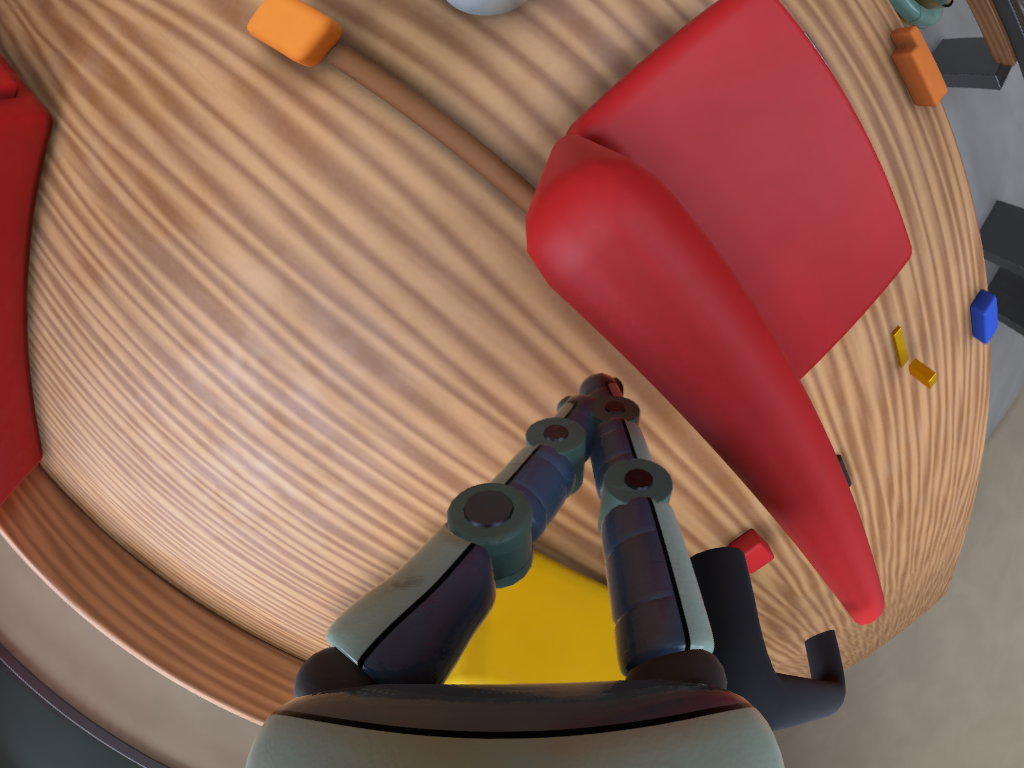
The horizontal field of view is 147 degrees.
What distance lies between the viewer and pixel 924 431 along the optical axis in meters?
0.34

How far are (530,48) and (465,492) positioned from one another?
25.7 centimetres

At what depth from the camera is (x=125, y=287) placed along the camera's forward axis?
0.25m

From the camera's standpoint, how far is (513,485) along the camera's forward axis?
0.202 feet

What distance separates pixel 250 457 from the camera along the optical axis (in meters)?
0.34

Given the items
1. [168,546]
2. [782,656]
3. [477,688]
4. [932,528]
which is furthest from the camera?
[782,656]

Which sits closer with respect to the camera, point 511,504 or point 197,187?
point 511,504

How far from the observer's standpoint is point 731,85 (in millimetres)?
139

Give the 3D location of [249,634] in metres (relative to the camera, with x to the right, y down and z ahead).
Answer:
(-0.538, 0.513, 0.581)

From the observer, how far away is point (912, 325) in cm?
26.9

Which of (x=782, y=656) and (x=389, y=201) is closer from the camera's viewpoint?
(x=389, y=201)

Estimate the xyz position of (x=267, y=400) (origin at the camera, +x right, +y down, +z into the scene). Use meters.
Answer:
(-0.217, 0.015, 0.309)

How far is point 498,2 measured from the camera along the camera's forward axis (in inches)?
6.03

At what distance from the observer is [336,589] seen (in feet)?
1.50

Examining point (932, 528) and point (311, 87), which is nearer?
point (311, 87)

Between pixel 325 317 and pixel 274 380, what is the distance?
8.3 cm

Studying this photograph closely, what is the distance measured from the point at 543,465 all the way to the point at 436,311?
0.737ft

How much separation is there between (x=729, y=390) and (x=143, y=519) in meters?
0.76

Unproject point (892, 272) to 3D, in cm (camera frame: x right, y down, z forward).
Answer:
(26.3, -7.7, 17.9)

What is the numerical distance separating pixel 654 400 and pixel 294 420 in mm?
310

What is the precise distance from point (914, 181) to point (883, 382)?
215 millimetres

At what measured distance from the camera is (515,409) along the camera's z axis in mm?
313

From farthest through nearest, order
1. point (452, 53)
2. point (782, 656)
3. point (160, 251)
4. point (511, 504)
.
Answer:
point (782, 656), point (160, 251), point (452, 53), point (511, 504)
